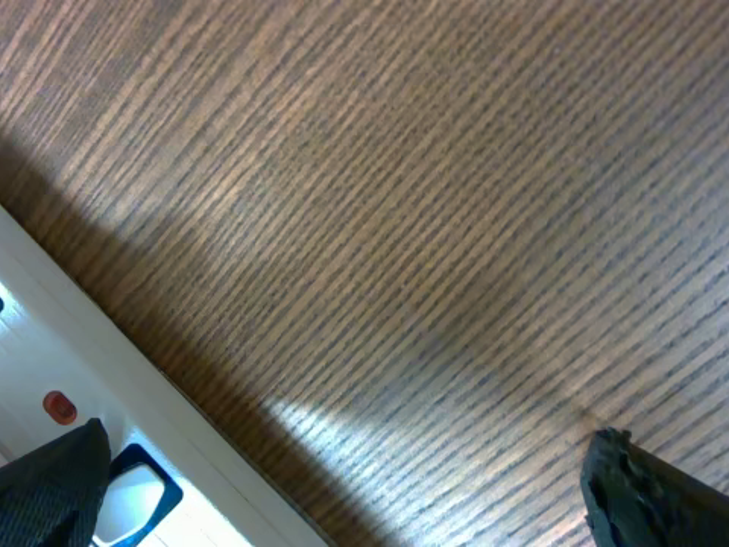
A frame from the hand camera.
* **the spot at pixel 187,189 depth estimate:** 0.108 m
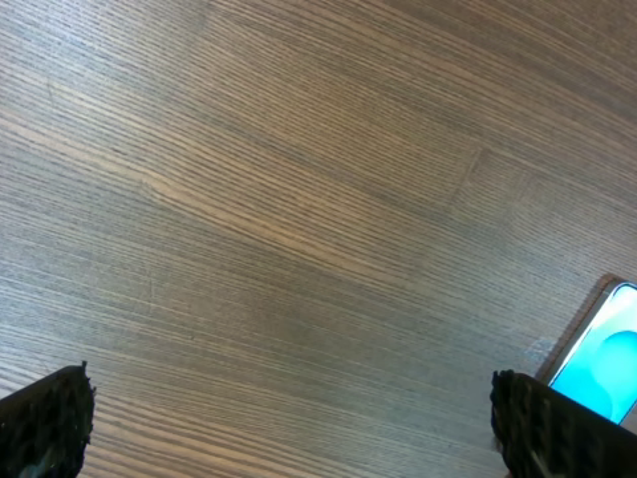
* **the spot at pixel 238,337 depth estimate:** 0.254 m
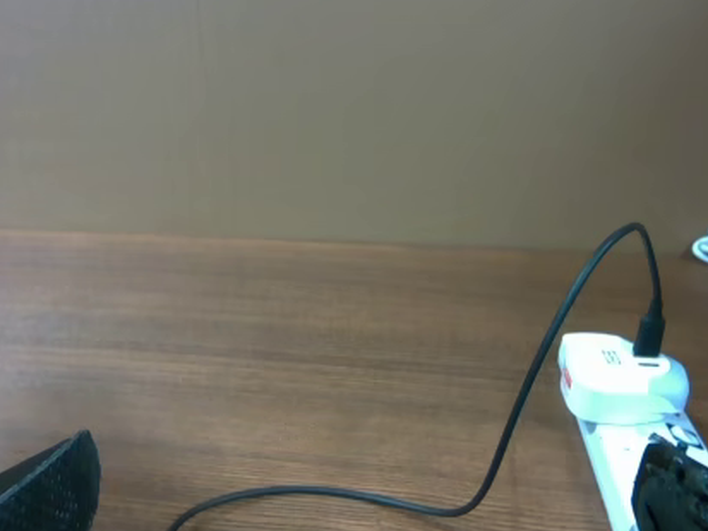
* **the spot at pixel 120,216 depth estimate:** 0.658 m
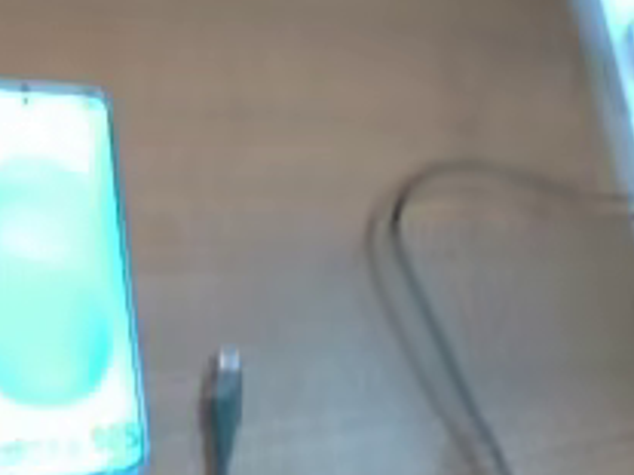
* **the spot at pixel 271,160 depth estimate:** 0.462 m
